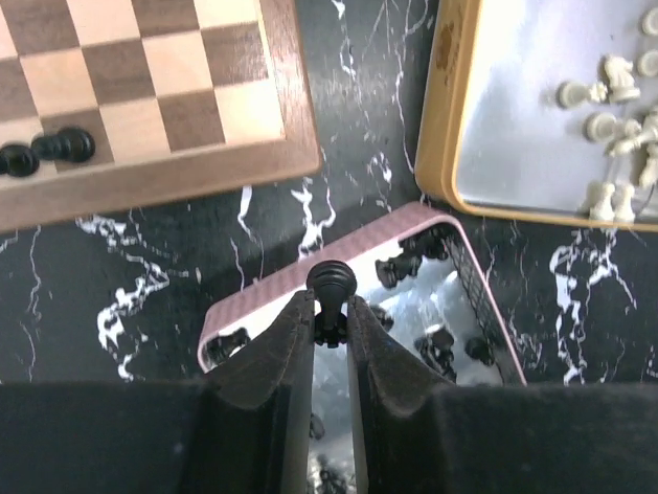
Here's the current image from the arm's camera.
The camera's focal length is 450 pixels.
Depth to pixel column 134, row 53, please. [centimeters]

Around 23.7 centimeters

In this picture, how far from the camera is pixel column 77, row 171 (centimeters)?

Around 24.8 centimeters

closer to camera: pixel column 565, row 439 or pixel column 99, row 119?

Pixel column 565, row 439

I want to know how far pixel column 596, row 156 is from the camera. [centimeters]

Around 31.2 centimeters

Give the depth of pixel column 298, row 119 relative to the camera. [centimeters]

Around 25.8 centimeters

